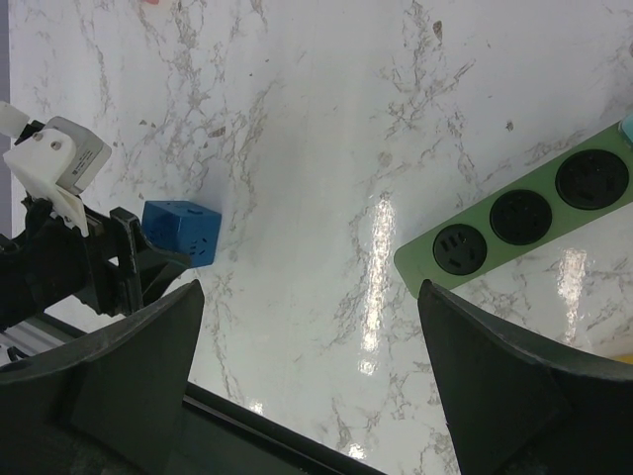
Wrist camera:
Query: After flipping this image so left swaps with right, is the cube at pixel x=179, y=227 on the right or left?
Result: Right.
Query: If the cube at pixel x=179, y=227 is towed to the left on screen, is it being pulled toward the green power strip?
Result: No.
